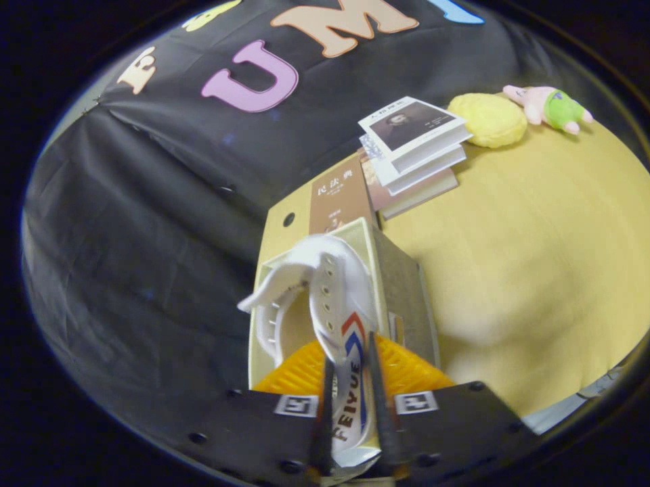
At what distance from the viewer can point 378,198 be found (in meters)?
0.427

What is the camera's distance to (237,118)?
674mm

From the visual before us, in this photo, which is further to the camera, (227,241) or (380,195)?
(227,241)

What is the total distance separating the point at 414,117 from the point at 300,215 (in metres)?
0.458

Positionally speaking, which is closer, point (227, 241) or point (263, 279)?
point (263, 279)

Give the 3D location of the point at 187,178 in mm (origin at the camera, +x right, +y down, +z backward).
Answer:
(-604, -326, -795)

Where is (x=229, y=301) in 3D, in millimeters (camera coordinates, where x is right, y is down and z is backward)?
(-372, 246, -770)

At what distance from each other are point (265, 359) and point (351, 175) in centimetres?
49.6

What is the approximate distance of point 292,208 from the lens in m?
0.750

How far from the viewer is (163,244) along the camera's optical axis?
0.669m

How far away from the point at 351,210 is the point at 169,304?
68.6 cm

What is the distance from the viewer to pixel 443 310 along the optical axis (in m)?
0.281

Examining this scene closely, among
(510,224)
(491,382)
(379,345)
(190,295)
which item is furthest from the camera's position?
(190,295)

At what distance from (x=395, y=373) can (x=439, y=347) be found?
0.768ft

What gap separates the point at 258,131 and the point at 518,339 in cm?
98.7

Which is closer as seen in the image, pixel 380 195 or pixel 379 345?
pixel 379 345

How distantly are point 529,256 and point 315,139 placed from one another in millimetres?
795

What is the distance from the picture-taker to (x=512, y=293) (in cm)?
21.6

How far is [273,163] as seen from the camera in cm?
84.8

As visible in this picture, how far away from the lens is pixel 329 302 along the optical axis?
132mm

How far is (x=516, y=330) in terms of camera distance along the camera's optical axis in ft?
0.616

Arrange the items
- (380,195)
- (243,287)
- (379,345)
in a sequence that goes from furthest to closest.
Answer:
1. (243,287)
2. (380,195)
3. (379,345)

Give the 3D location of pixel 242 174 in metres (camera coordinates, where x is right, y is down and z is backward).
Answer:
(-0.364, -0.342, -0.884)
